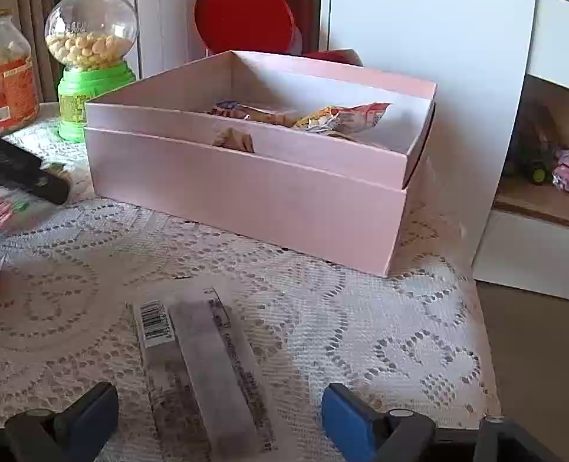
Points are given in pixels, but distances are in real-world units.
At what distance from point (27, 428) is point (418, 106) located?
353 mm

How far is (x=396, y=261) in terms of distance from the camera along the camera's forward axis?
0.780 ft

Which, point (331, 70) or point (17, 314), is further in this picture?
point (331, 70)

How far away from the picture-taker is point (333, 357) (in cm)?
17.5

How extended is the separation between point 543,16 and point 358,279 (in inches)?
34.23

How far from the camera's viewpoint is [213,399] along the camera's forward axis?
0.153 metres

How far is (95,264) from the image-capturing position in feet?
0.712

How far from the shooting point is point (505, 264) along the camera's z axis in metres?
1.053

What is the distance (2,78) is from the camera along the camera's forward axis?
0.364 metres

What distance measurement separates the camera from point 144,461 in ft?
0.421

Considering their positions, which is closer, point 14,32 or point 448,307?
point 448,307

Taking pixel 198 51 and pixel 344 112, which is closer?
pixel 344 112

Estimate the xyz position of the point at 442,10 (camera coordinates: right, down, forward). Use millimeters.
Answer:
(330, -448, 773)

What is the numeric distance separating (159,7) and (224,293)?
70.5 cm

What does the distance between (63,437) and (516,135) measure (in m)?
1.152

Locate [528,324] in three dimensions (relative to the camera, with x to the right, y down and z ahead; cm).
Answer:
(64.0, 21.7, 99.7)

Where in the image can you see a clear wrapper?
[207,372]

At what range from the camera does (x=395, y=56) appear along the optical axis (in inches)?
33.31
